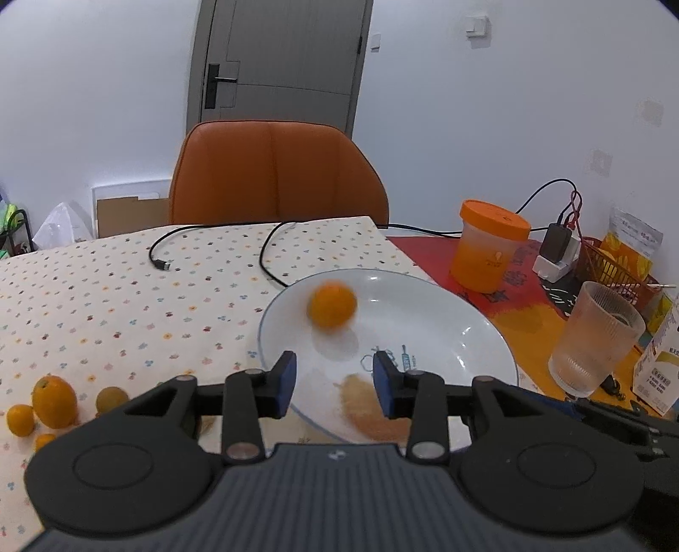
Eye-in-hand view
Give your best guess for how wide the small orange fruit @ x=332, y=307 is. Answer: Around 4.6 centimetres across.
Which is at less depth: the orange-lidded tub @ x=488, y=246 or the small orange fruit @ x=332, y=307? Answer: The closer one is the small orange fruit.
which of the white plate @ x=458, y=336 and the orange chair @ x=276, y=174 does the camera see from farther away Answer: Probably the orange chair.
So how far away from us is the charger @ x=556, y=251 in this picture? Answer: Maybe 46.9 centimetres.
